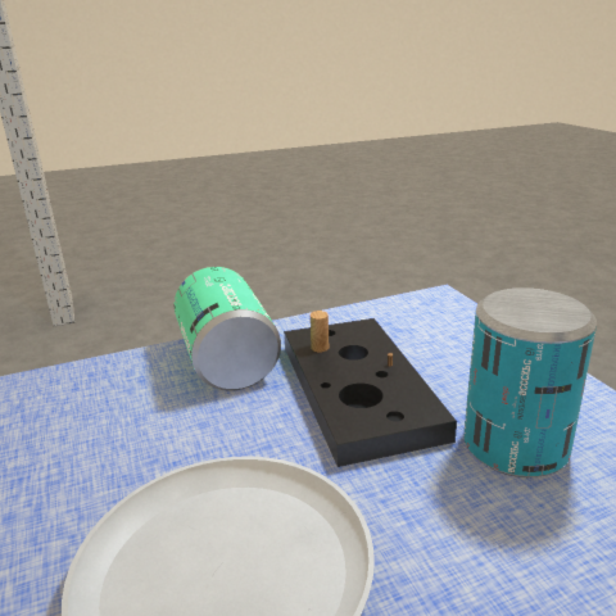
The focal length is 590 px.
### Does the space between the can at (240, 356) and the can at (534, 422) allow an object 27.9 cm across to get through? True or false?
false

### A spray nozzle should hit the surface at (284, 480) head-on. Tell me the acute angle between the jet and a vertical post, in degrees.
38 deg

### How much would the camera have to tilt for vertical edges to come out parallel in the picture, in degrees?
25 deg

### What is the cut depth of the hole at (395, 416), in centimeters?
0.4 cm

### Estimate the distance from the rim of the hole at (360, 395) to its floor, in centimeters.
1.7 cm

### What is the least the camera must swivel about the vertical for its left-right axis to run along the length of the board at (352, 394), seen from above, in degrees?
76 deg

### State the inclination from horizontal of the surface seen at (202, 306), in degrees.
33 deg

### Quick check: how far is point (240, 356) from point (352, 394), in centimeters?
9.6 cm

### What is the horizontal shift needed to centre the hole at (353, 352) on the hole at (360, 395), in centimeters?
6.6 cm

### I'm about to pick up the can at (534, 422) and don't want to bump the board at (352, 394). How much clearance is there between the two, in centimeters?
0.6 cm

